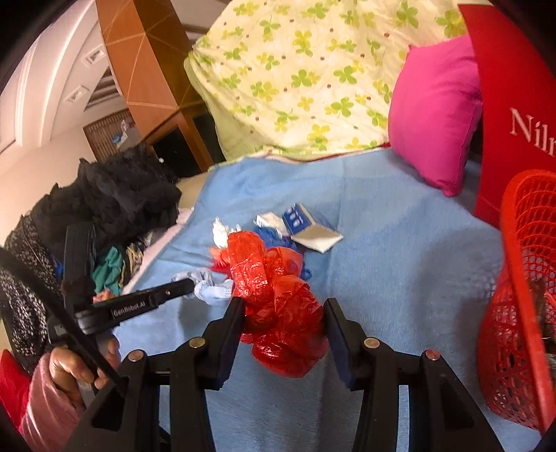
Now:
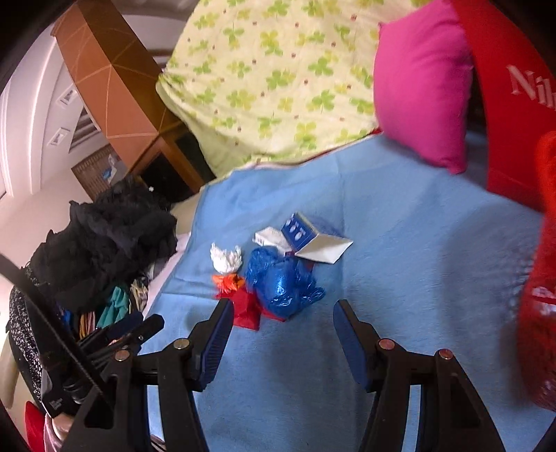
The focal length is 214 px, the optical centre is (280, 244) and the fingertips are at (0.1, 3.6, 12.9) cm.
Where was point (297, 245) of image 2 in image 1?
[294, 231]
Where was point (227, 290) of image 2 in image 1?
[223, 262]
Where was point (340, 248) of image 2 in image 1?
[331, 241]
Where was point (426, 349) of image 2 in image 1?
[392, 336]
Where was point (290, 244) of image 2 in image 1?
[288, 230]
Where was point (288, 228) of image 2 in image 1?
[289, 215]
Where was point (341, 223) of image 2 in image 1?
[336, 219]
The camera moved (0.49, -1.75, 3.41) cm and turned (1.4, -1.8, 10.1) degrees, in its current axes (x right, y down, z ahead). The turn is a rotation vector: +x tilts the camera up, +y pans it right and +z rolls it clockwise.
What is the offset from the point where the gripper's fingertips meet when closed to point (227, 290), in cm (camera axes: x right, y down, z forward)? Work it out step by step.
In image 1: (223, 262)
Lens distortion: small
Without the rotation = (223, 262) rotated by (-1.4, 1.8, -10.1) degrees = (234, 276)
Shift in y = 276 - 290 = -14 px
Pixels from centre = 276 - 244 = 32 px
Depth = (focal length * move down - pixels from centre * move ahead) / shift = (214 * (-1.75) - 32 * 3.41) / (-14) = (-374.5 - 109.12) / (-14) = -483.62 / (-14) = 34.5 cm
Right of the camera: about -9.0 cm
Down from the camera: about 7.6 cm
Offset = (right, down, depth) - fingertips = (-9.0, 7.6, 34.5) - (0.1, 3.6, 12.9) = (-9.1, 4.0, 21.6) cm
Between the fingers? no
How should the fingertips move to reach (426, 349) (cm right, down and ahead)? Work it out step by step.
In image 1: (392, 336)
Lens distortion: too large to triangulate
Estimated depth: about 13.9 cm
Right of the camera: about 12.9 cm
Down from the camera: about 9.3 cm
Offset = (right, down, depth) - fingertips = (12.9, 9.3, 13.9) - (0.1, 3.6, 12.9) = (12.8, 5.7, 1.0) cm
Between the fingers? no
